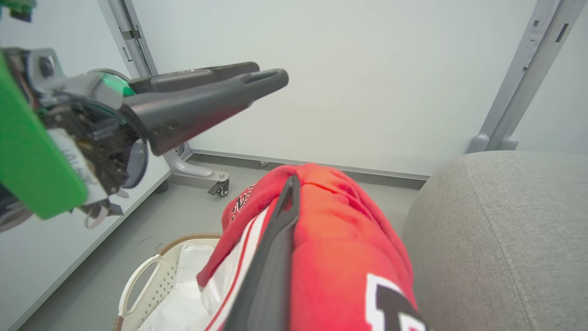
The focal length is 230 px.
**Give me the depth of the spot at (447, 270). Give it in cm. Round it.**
27 cm.

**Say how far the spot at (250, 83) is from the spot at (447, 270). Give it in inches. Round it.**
12 in.

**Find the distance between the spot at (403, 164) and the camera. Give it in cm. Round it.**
70 cm.

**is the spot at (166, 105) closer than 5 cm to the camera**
No.

